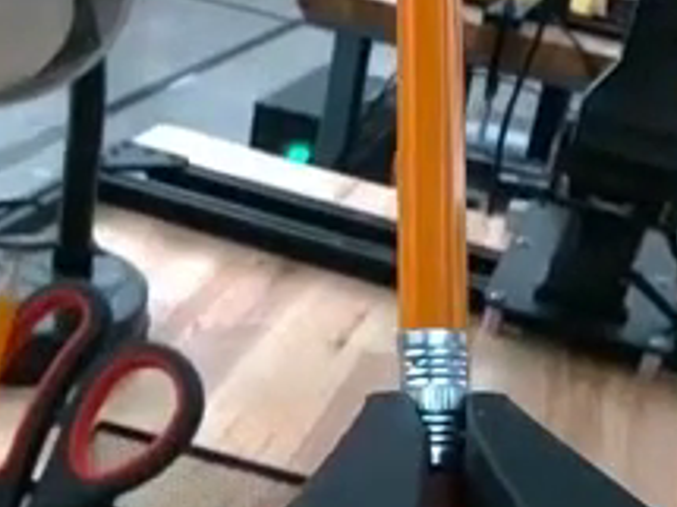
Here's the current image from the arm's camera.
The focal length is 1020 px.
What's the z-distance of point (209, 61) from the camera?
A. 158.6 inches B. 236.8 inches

A.

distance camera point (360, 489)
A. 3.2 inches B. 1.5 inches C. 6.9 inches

A.

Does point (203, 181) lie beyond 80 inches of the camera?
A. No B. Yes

A.

